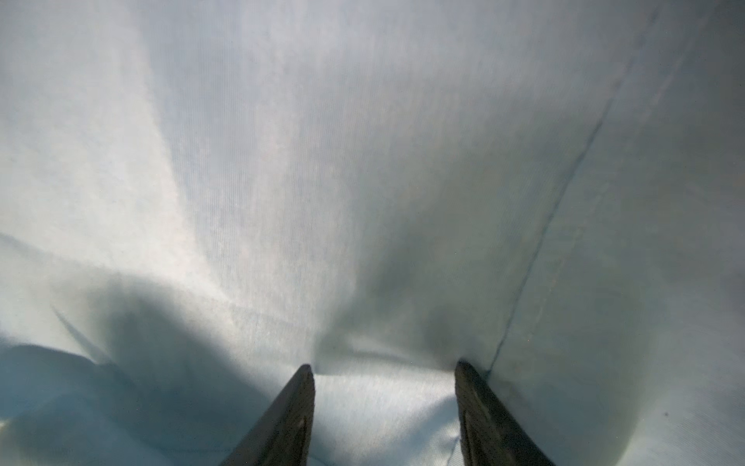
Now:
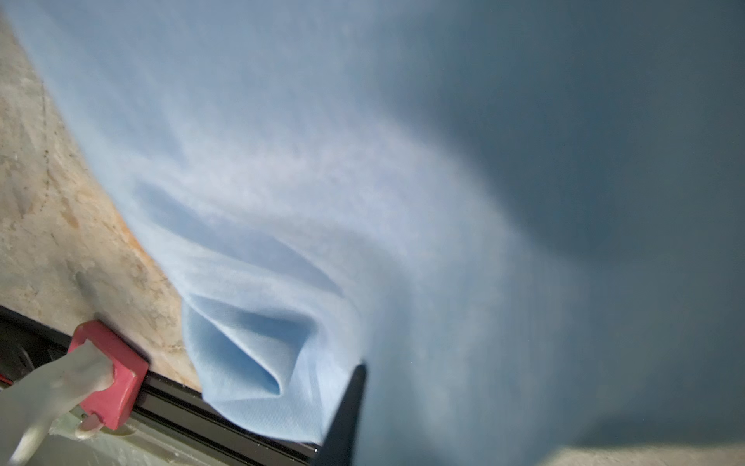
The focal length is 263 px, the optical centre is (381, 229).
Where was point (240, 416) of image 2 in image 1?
out of view
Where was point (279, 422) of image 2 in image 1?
out of view
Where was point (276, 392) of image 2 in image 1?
out of view
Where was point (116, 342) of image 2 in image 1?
out of view
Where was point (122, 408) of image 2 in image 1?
out of view
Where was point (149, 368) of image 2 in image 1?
out of view
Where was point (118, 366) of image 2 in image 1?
out of view
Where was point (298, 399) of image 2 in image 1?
out of view
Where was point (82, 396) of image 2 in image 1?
out of view
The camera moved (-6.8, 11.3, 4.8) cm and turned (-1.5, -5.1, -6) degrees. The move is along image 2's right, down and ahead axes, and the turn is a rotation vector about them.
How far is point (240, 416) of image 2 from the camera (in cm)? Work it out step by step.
Match in image 1: out of view, so can't triangulate
Depth: about 14.2 cm
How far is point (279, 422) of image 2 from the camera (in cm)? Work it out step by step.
Match in image 1: out of view, so can't triangulate
Depth: about 14.0 cm
